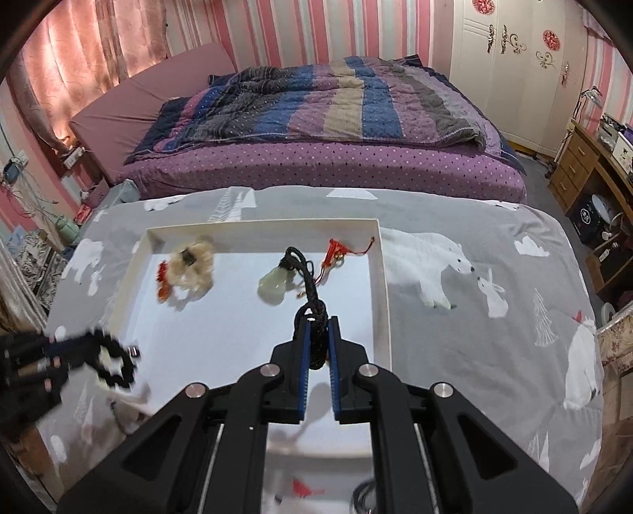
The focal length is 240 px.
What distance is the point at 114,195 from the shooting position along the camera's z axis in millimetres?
994

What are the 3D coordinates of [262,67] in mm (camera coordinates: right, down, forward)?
(-389, -1362, 1293)

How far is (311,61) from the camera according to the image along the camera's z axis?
195.4 centimetres

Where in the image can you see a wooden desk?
[585,158]

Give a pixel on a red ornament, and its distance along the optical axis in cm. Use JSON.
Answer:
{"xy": [163, 276], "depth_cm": 27.6}

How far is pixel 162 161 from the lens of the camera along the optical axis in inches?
39.99

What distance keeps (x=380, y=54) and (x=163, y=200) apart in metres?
2.599

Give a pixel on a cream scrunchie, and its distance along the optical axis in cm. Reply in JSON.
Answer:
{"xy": [192, 263], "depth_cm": 28.0}

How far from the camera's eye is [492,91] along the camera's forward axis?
1339 millimetres

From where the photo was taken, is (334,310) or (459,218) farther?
(459,218)

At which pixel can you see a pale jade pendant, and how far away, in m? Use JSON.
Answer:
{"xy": [275, 282], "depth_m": 0.260}

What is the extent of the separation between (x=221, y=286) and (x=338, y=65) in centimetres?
226.0

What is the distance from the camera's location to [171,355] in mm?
228

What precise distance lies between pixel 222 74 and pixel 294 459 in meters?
2.872

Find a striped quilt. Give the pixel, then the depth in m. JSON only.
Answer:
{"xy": [316, 102], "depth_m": 1.065}

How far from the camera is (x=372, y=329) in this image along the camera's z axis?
232 millimetres

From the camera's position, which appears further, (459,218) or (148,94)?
(148,94)

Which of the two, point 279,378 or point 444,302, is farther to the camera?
point 444,302

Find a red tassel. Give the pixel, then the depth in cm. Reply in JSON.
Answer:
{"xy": [336, 253], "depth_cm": 27.3}

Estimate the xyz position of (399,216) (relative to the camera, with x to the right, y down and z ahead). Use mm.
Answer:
(110, -58, 309)

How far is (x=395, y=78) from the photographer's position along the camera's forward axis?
51.44 inches

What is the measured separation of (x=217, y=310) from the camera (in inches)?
10.11

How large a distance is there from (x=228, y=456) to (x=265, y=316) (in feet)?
0.705
